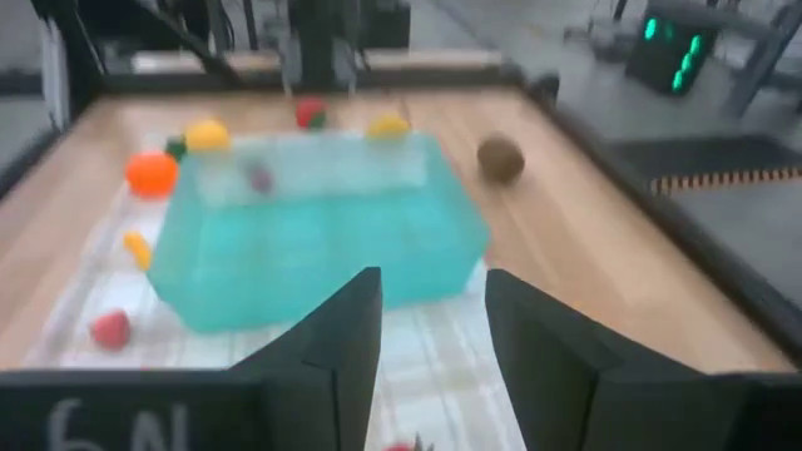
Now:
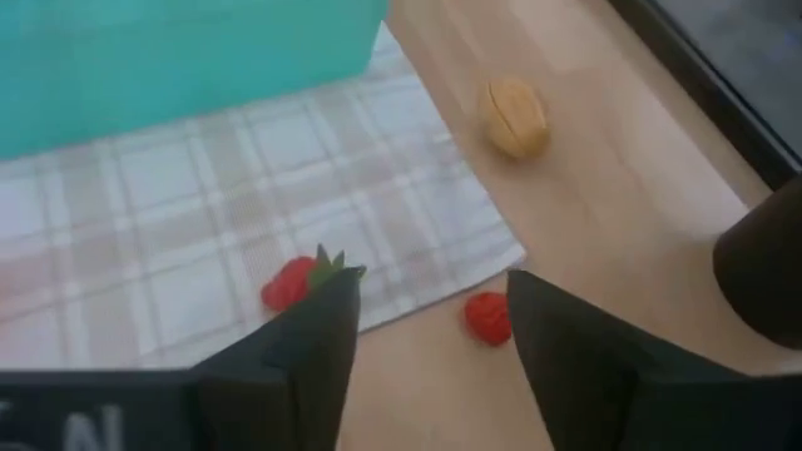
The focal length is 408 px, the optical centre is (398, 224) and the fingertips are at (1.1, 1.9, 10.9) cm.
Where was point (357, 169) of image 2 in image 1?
[449, 377]
